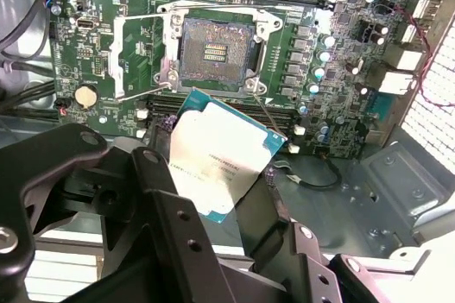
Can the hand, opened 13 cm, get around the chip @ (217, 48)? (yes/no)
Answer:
yes
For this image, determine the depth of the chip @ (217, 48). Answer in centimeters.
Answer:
about 29.0 cm
